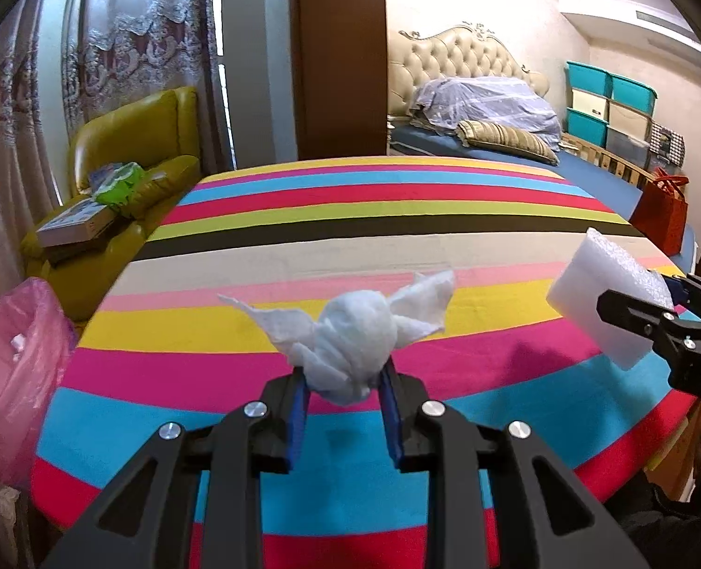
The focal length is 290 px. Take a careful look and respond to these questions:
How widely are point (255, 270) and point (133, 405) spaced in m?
0.149

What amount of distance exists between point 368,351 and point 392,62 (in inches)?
83.64

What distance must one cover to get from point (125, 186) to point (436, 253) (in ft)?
4.094

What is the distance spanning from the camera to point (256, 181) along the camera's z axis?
1.425 ft

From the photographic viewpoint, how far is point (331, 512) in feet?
0.319

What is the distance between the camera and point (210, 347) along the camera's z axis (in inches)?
6.79

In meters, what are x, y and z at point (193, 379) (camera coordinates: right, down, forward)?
(-0.097, 0.059, 0.152)

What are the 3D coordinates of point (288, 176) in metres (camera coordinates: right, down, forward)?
(-0.101, -0.177, 0.442)

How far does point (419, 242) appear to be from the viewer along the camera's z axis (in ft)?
0.880

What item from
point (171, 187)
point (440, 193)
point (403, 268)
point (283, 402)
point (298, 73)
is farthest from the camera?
point (171, 187)

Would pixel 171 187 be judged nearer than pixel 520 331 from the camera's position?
No

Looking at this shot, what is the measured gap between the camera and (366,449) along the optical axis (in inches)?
4.82

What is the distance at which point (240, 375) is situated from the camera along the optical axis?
0.514 ft

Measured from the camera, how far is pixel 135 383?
14.4cm

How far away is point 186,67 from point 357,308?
6.180ft

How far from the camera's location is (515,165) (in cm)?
54.3

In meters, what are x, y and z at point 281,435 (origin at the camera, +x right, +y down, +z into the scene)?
(-0.019, 0.041, 0.069)

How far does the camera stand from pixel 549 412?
0.411 ft

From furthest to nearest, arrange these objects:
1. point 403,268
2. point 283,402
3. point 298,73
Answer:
point 298,73 → point 403,268 → point 283,402

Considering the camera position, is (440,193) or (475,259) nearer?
(475,259)

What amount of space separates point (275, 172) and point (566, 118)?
369.6 centimetres

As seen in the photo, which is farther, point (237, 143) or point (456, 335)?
point (237, 143)

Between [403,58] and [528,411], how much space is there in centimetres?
217.4
